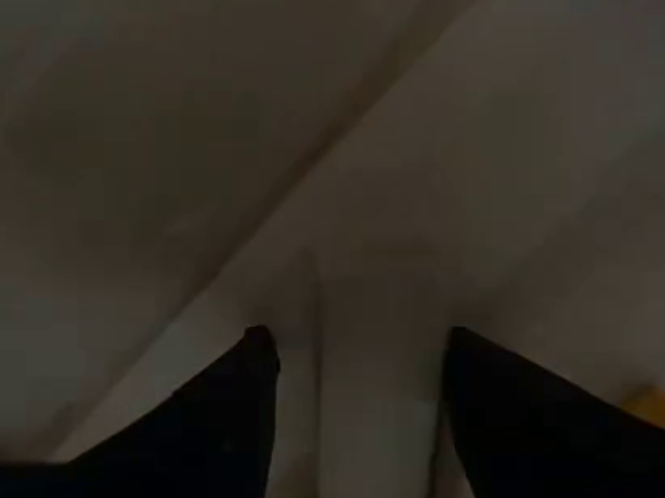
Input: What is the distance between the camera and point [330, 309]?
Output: About 118 millimetres from the camera.
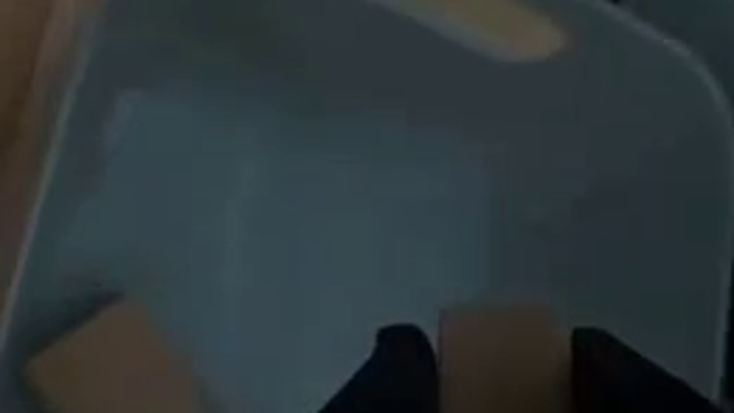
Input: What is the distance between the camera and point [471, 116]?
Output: About 243 millimetres from the camera.
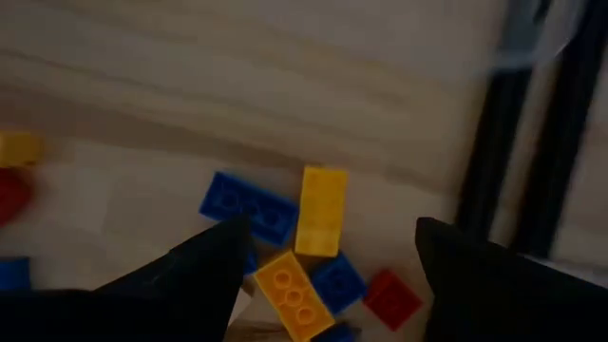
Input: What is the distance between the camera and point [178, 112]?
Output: About 234 millimetres from the camera.
